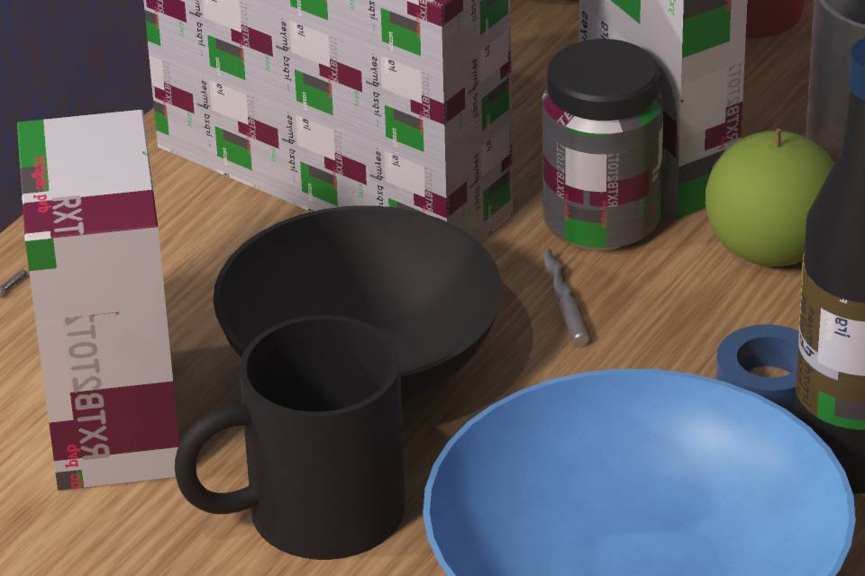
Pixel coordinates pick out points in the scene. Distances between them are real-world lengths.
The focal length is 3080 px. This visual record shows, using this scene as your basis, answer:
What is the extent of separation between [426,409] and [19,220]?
0.275 m

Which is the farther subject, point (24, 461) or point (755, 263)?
point (755, 263)

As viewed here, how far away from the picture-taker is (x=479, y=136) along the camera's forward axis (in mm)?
1592

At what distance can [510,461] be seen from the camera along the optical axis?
1458 mm

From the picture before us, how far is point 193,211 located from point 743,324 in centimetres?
30.7

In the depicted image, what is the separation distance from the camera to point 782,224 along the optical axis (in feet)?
5.153

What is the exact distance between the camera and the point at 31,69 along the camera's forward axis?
82.58 inches

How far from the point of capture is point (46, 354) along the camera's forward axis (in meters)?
1.433

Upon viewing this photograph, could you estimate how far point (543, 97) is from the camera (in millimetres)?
1600

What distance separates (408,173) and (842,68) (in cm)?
23.4

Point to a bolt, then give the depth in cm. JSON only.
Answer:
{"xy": [12, 282], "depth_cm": 161.0}

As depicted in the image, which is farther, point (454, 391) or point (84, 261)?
point (454, 391)

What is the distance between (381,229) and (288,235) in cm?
4.8

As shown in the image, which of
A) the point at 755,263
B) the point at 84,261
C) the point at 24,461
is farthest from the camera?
the point at 755,263

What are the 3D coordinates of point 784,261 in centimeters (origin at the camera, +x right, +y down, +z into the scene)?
(18.1, -1.4, 159.0)

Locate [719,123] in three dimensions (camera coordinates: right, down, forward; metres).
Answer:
(0.151, -0.087, 1.624)

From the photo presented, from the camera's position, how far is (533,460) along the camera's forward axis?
1.464 m

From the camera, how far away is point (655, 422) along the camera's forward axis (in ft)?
4.840
